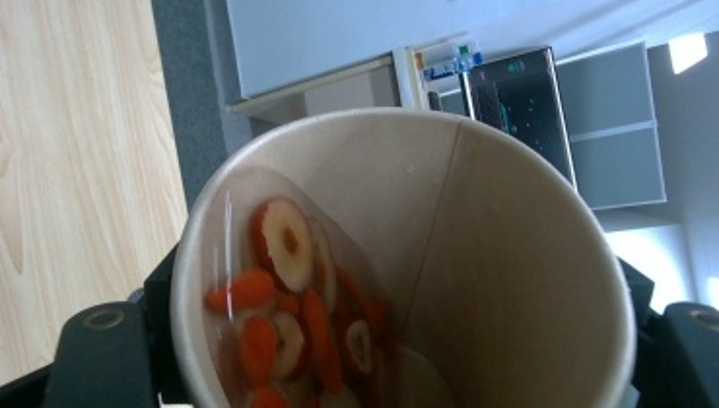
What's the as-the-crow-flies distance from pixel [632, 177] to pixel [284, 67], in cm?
160.3 cm.

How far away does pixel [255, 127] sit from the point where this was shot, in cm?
180.4 cm.

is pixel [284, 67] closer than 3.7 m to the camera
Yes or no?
Yes.

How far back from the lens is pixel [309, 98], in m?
1.543 m.

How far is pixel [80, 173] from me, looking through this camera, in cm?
35.4 cm.

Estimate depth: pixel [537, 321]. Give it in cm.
8.7 cm.

